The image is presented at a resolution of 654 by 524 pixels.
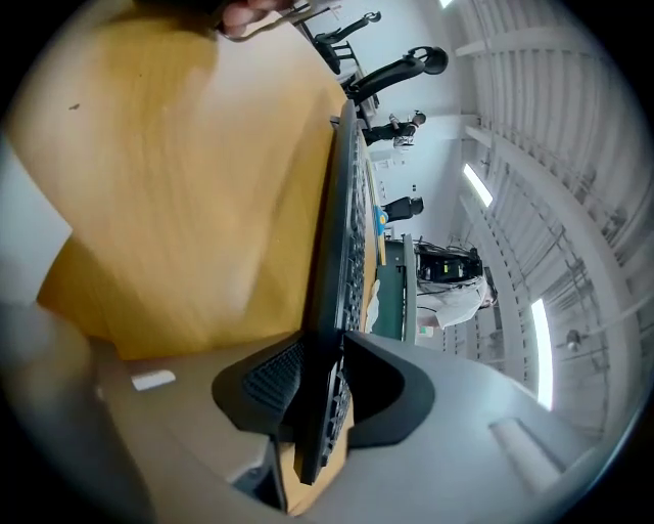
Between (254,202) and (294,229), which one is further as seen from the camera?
(294,229)

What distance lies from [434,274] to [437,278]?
0.032 meters

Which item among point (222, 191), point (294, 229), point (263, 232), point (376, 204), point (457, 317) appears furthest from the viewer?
point (457, 317)

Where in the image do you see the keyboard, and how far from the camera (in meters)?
(342,205), 0.126 meters

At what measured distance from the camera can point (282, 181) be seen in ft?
0.325

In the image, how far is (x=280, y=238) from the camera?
9.6cm

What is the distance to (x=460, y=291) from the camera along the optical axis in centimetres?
75.7

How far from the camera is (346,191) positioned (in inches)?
5.10

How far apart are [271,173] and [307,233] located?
51 mm

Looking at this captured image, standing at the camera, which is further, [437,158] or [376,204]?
[437,158]

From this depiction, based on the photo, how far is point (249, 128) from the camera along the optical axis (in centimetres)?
7.1

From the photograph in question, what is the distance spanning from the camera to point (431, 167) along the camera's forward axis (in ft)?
9.110

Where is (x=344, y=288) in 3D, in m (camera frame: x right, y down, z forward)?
(0.014, 0.022, 0.115)

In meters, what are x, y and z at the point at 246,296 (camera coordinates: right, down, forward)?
(-0.040, 0.019, 0.071)

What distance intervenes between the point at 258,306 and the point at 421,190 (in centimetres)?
424.9

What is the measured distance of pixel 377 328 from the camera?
33.4cm

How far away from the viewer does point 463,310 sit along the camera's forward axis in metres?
0.748

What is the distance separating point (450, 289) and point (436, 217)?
3.663 m
